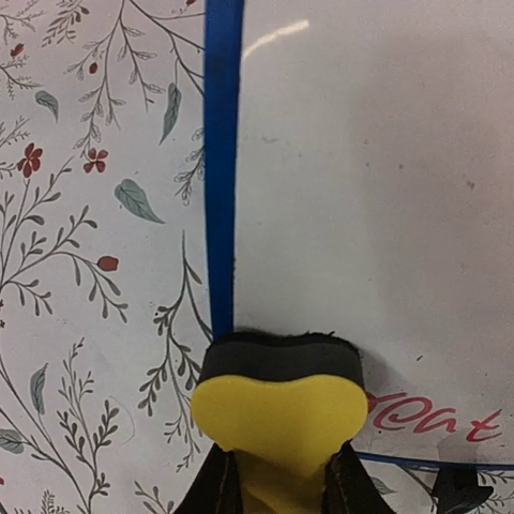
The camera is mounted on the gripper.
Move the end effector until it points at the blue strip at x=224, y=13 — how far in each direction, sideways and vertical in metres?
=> 0.009 left; 0.099 up
